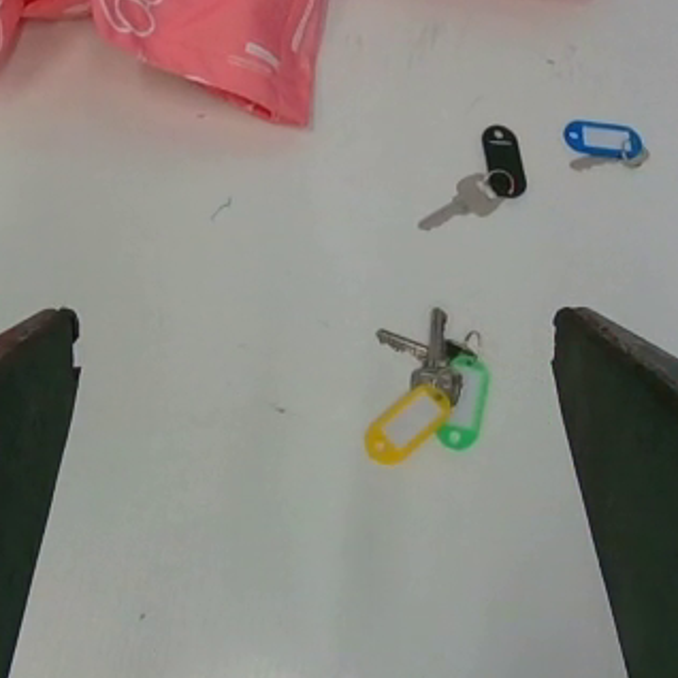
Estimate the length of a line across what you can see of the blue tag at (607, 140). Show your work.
True size: about 4.9 cm
Endpoints: (563, 134), (641, 145)
Apparent size = sqrt((641 - 563)^2 + (145 - 134)^2) = 79 px
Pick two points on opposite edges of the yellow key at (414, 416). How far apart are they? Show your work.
True size: about 4.8 cm
Endpoints: (371, 457), (442, 392)
Apparent size = sqrt((442 - 371)^2 + (457 - 392)^2) = 96 px
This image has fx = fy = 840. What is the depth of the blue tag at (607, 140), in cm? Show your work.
Distance = focal length * true size / apparent size = 840 * 4.9 / 79 = 52.1 cm
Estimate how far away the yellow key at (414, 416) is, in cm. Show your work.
Distance = focal length * true size / apparent size = 840 * 4.8 / 96 = 42.0 cm
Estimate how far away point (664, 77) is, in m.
0.537
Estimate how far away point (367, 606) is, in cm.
37.5
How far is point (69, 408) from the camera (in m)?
0.144
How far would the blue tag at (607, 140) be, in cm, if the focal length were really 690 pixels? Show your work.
Distance = focal length * true size / apparent size = 690 * 4.9 / 79 = 42.8 cm
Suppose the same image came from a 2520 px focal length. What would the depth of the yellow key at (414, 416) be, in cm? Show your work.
Distance = focal length * true size / apparent size = 2520 * 4.8 / 96 = 126.0 cm
